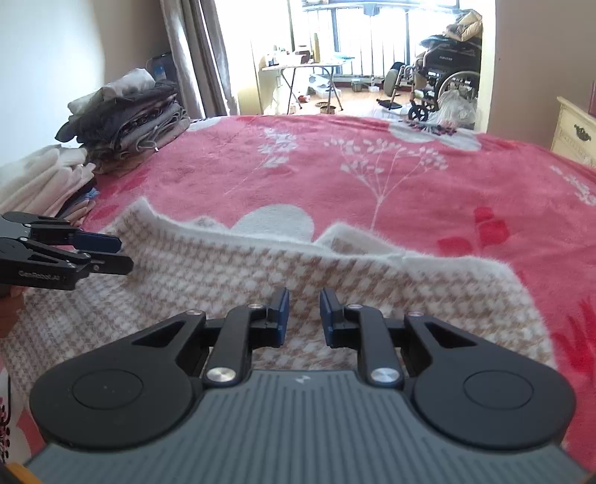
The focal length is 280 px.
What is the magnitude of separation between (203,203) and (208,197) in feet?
0.050

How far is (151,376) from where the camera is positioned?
51 millimetres

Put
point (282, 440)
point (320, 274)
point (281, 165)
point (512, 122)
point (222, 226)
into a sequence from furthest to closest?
point (512, 122), point (281, 165), point (222, 226), point (320, 274), point (282, 440)

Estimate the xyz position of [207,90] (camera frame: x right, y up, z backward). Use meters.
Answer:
(-0.601, 0.893, -1.483)

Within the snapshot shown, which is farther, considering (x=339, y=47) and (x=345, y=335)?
(x=339, y=47)

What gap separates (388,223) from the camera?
311 mm

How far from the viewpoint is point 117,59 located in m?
1.108

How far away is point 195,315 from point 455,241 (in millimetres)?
281

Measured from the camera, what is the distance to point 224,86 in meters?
1.576

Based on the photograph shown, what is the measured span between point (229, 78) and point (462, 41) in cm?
150.9

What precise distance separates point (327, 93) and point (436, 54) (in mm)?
1379

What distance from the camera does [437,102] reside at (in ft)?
5.085

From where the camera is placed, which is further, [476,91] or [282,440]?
[476,91]

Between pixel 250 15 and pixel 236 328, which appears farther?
pixel 250 15

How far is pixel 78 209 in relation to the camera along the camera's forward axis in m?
0.381

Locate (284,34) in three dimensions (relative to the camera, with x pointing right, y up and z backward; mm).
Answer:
(-182, 1824, -2060)

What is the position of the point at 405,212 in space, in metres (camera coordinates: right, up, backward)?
(0.122, 0.027, -0.323)

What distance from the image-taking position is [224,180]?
0.427m

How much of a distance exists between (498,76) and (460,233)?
1295 mm

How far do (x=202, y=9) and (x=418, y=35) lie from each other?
2304 millimetres

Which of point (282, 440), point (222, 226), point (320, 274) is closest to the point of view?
point (282, 440)

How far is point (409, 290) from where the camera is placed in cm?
14.8

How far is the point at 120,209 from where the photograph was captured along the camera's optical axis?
0.410 m
